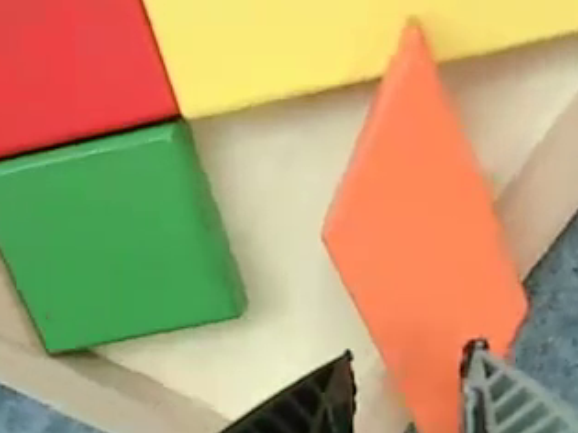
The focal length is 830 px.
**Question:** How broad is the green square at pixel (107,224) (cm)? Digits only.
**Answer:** 3.7

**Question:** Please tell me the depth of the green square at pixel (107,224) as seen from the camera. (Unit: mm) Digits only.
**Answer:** 135

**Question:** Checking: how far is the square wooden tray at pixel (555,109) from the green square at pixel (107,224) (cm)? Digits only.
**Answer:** 7.5

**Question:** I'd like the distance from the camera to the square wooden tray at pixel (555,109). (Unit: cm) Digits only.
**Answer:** 13.3

